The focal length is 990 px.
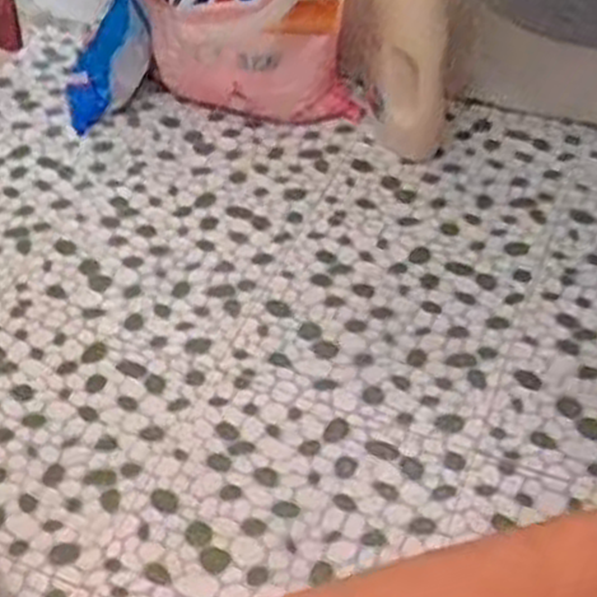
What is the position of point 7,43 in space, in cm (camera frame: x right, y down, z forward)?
(-57.7, -50.5, 194.8)

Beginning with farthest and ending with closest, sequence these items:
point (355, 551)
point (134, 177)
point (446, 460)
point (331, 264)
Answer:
point (134, 177) → point (331, 264) → point (446, 460) → point (355, 551)

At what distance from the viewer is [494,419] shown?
1.110 meters

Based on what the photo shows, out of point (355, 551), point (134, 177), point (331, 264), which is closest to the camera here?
point (355, 551)

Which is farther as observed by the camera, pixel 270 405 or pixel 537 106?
pixel 537 106

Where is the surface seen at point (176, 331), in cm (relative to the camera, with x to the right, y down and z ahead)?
(-14.8, 4.0, 119.3)

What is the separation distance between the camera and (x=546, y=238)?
52.85 inches

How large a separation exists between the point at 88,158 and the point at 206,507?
66.7 centimetres

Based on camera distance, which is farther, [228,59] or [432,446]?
[228,59]

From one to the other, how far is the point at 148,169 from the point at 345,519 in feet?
2.152

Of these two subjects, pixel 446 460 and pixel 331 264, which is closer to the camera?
pixel 446 460

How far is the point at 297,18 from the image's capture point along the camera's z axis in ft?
4.679

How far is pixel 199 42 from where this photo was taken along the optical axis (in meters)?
1.497

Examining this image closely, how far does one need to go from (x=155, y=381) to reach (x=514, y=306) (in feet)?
1.495

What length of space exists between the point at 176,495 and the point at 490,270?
53.1 cm

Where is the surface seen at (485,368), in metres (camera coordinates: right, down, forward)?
(0.216, 0.081, 1.167)

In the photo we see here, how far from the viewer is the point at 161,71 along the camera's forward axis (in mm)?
1530

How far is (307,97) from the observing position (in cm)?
150.8

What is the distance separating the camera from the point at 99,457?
1.057 m

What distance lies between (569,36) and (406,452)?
0.660 meters

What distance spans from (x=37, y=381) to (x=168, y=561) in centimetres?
29.7

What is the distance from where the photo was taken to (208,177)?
55.47 inches

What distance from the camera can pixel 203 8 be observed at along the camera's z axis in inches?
58.10
